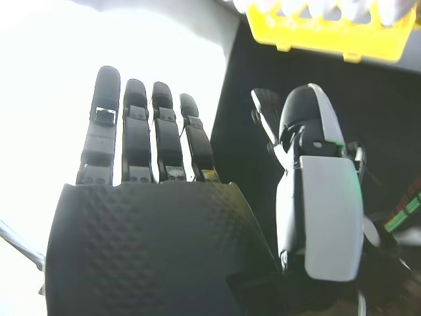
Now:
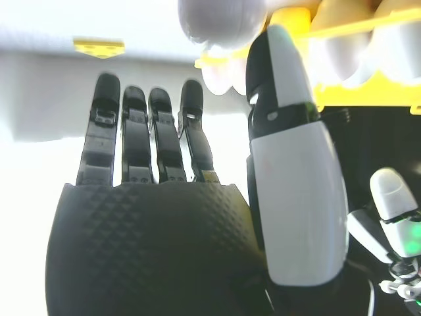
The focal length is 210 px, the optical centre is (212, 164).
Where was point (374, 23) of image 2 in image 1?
out of view
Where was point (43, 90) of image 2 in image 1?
out of view
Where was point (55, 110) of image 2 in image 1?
out of view
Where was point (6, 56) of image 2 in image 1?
out of view
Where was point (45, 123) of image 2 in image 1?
out of view
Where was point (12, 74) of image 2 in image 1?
out of view
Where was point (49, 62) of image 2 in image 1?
out of view
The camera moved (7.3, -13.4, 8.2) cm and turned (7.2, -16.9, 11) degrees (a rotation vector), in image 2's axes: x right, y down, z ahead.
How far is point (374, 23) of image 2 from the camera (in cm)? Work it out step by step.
Same point in image 1: out of view, so can't triangulate
Estimated depth: about 11.8 cm
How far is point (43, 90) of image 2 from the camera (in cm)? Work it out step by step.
Same point in image 1: out of view, so can't triangulate
Estimated depth: about 31.2 cm
